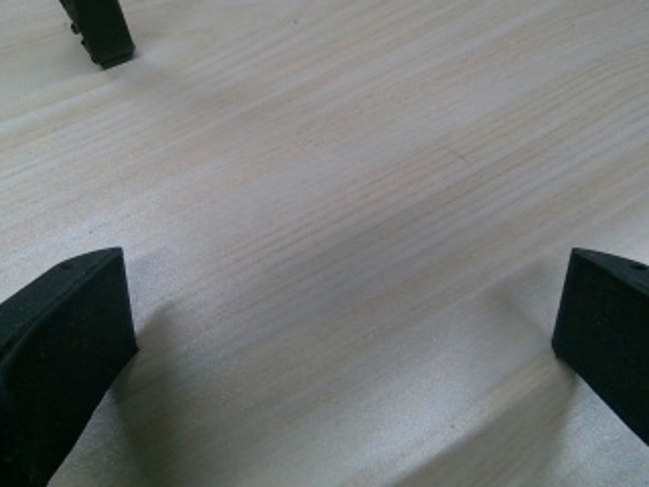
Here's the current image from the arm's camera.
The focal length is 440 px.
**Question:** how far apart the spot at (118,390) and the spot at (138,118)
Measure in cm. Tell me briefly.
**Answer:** Close to 7.5 cm.

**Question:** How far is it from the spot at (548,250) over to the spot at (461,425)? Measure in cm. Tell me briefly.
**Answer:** It's about 4.9 cm.

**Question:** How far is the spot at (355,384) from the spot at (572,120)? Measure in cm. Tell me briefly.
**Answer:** I get 9.9 cm.

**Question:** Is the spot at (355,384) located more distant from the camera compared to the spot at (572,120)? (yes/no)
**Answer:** no

